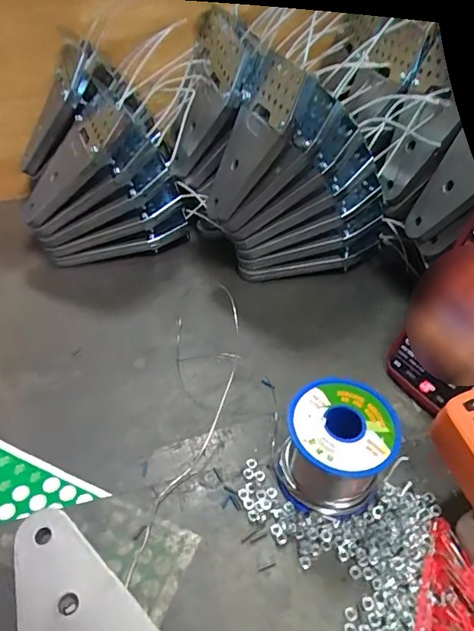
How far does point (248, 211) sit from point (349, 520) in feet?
0.857

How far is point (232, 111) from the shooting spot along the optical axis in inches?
16.86

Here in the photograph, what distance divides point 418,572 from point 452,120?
347 millimetres

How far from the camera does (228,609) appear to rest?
0.872ft

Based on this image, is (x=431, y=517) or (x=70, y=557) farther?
(x=431, y=517)

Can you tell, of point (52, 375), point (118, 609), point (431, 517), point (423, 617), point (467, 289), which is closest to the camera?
point (118, 609)

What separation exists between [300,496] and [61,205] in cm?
32.3

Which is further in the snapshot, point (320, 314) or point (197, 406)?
point (320, 314)

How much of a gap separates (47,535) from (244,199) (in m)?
0.291

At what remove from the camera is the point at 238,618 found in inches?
10.36

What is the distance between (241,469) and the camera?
32.7 cm

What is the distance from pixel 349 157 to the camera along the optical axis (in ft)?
1.324

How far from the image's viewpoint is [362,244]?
18.57 inches

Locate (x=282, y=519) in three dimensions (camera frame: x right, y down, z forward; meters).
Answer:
(0.028, 0.129, 0.301)

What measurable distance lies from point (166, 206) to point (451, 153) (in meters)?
0.260

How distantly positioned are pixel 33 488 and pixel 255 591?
0.509 feet

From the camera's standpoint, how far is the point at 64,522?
0.254 m

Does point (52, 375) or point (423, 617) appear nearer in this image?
point (423, 617)

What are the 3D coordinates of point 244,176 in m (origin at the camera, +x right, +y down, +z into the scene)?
(0.006, -0.117, 0.400)

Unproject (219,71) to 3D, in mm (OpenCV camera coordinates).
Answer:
(-17, -226, 443)

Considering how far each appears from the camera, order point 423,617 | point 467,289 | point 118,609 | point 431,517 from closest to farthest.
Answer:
point 118,609 < point 423,617 < point 431,517 < point 467,289

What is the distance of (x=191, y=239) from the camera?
1.691ft

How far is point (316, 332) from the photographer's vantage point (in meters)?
0.449
